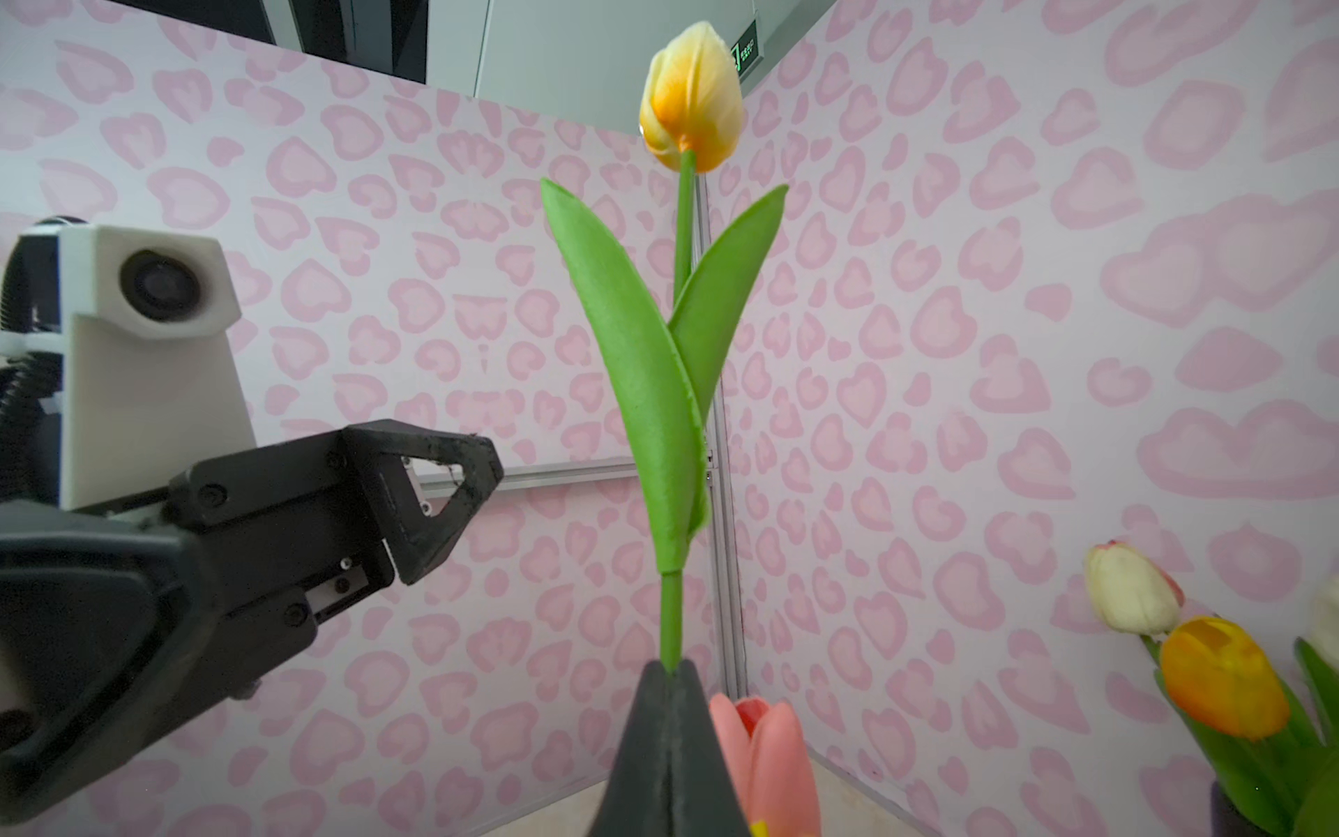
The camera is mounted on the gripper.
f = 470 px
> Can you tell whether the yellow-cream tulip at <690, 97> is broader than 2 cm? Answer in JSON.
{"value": true}
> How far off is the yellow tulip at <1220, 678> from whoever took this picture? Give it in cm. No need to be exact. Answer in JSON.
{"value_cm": 18}
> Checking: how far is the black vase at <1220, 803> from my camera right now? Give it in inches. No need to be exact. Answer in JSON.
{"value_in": 9}
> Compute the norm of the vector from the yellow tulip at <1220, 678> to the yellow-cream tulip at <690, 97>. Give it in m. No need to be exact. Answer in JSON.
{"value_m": 0.28}
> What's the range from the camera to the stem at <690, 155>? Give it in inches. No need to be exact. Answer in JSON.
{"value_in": 6}
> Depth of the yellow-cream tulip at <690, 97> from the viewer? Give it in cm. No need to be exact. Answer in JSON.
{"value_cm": 14}
